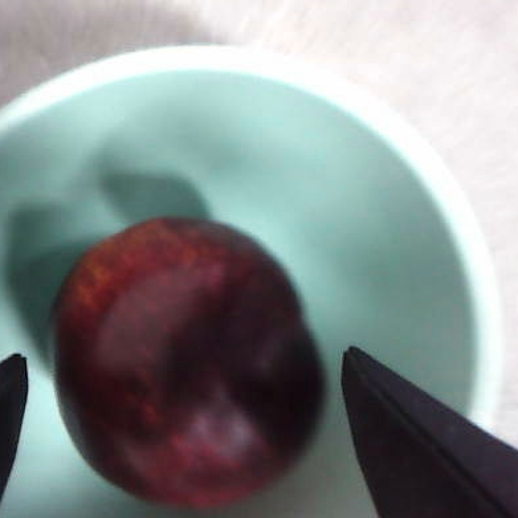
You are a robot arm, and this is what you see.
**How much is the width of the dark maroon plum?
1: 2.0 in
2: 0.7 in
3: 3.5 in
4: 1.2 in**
1

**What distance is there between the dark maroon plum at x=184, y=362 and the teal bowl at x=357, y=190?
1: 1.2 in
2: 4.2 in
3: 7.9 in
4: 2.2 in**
4

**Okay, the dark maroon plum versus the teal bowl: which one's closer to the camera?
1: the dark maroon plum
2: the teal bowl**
1

